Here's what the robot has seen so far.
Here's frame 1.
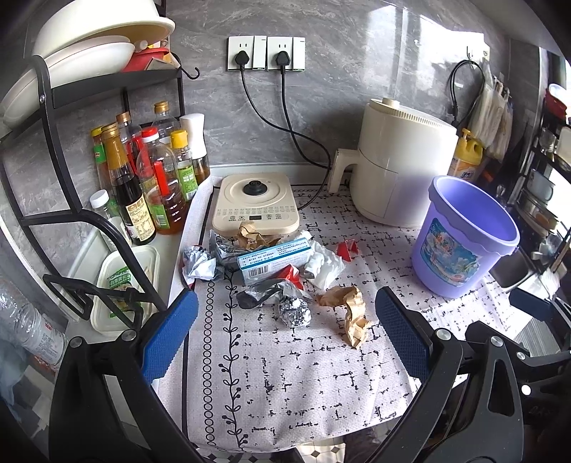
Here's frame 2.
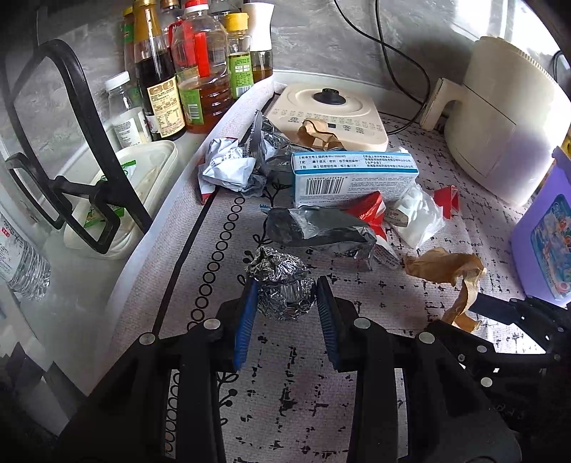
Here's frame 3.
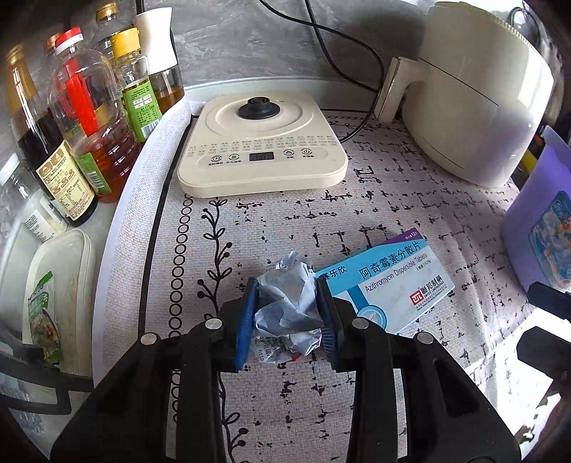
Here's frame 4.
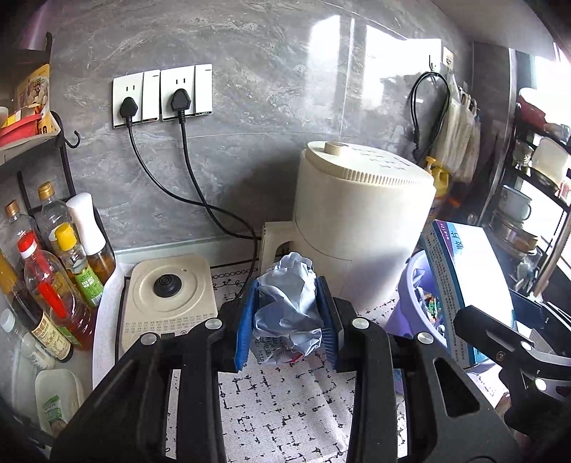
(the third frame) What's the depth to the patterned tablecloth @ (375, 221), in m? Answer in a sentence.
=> Along the camera's viewing axis, the patterned tablecloth @ (375, 221) is 0.196 m out.
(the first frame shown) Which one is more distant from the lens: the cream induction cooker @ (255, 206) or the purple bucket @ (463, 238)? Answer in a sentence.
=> In terms of distance to the camera, between the cream induction cooker @ (255, 206) and the purple bucket @ (463, 238) the larger belongs to the cream induction cooker.
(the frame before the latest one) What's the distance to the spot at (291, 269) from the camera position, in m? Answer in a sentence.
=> Along the camera's viewing axis, the spot at (291, 269) is 0.119 m out.
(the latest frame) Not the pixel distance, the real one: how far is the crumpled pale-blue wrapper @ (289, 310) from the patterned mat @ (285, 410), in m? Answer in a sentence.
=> The segment joining the crumpled pale-blue wrapper @ (289, 310) and the patterned mat @ (285, 410) has a length of 0.235 m.
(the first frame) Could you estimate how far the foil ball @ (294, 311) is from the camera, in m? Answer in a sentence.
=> The foil ball @ (294, 311) has a depth from the camera of 0.269 m.
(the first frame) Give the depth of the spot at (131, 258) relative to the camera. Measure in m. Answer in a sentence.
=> The camera sees the spot at (131, 258) at a depth of 0.180 m.
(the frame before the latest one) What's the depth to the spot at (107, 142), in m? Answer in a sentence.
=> In camera coordinates, the spot at (107, 142) has a depth of 0.158 m.
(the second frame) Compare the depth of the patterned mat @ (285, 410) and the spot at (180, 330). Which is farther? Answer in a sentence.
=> Of the patterned mat @ (285, 410) and the spot at (180, 330), the one farther from the camera is the spot at (180, 330).
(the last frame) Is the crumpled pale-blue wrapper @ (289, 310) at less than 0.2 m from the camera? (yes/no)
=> Yes
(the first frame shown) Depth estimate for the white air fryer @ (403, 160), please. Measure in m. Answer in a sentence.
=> From where the picture was taken, the white air fryer @ (403, 160) is about 0.357 m away.
